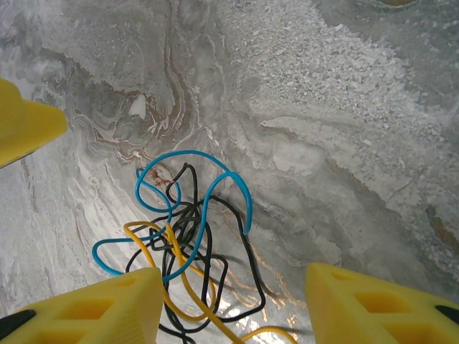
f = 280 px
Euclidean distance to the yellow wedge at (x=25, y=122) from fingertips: 16.1 cm
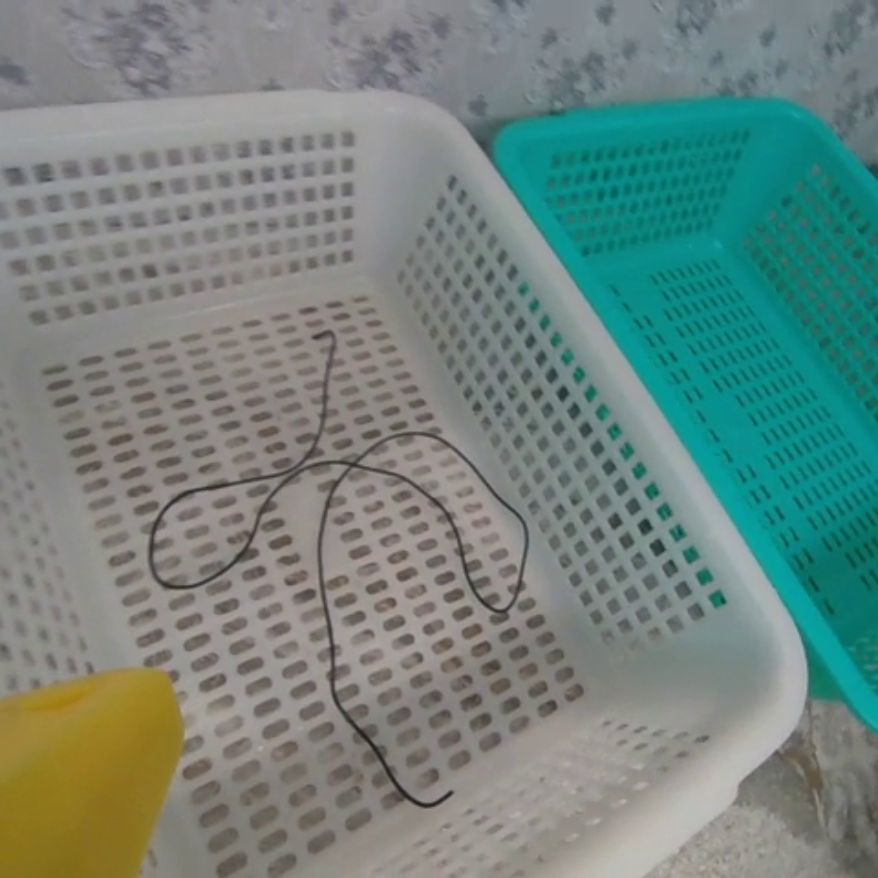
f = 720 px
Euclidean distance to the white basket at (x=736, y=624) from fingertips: 21.4 cm
